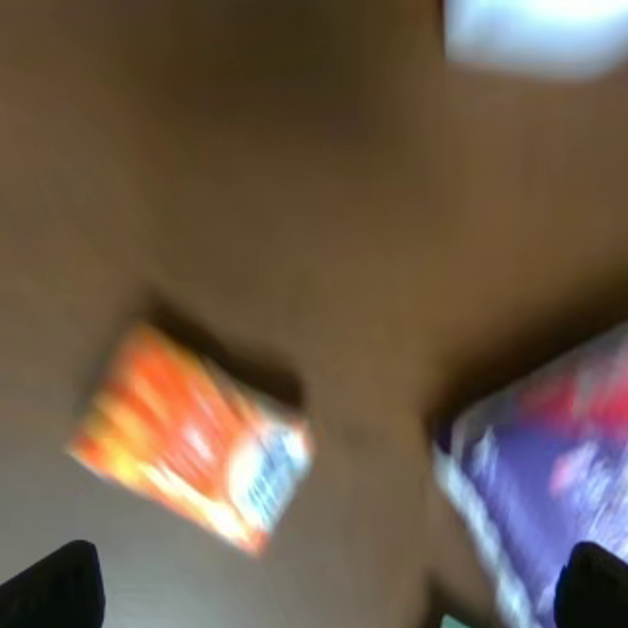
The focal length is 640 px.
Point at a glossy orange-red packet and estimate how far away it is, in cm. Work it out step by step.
Pixel: (180, 437)
Edges: (161, 502), (230, 381)
Apparent size = √((230 − 161)² + (502 − 381)²) = 139 px
Actual size ≈ 4.8 cm
Distance = focal length × actual size ÷ apparent size = 640 × 4.8 ÷ 139 = 22.1 cm
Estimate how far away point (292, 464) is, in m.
0.237
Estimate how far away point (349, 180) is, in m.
0.268
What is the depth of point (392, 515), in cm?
28.1
